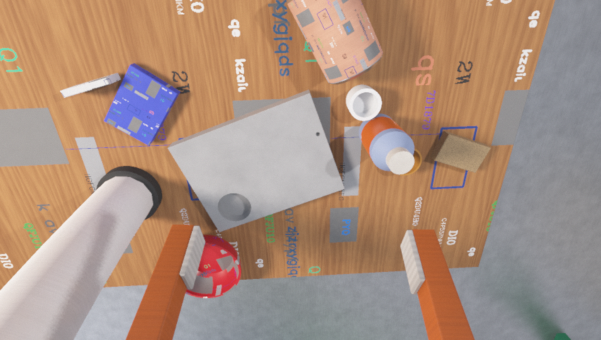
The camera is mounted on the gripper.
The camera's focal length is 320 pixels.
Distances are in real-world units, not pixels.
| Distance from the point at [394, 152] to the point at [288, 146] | 15.2 centimeters |
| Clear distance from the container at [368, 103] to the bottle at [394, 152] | 0.7 centimeters |
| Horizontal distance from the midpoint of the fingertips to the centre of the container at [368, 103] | 10.8 centimeters |
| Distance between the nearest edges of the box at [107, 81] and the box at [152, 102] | 0.6 centimeters |
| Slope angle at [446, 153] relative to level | 0° |
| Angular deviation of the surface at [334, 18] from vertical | 87° |
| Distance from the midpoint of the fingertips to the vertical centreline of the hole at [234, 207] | 21.6 centimeters |
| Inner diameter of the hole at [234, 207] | 5.1 centimeters |
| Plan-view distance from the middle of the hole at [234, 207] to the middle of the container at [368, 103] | 24.7 centimeters |
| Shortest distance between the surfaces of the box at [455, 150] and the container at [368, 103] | 11.6 centimeters |
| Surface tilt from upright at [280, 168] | 90° |
